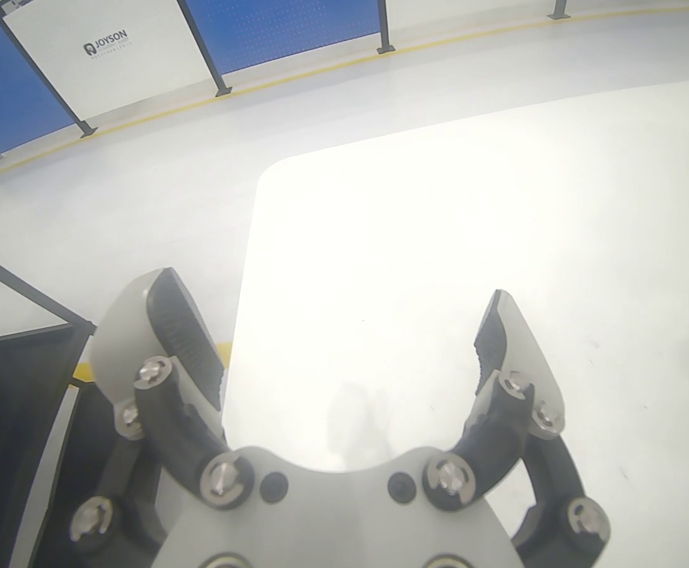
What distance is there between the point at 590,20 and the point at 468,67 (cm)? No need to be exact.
130

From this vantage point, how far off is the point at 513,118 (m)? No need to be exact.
0.42

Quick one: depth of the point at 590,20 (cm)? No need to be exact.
224

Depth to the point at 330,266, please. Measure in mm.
333

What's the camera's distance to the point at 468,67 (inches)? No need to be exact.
83

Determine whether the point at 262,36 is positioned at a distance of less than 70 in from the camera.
No

